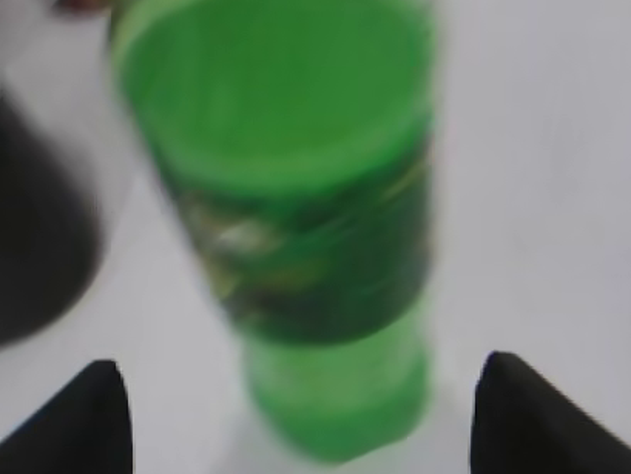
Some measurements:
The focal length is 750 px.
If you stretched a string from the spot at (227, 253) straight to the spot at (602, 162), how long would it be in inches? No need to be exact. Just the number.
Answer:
8
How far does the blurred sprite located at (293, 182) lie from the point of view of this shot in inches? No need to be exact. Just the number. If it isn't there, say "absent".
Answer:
5
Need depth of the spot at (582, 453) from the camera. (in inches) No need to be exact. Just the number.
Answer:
3
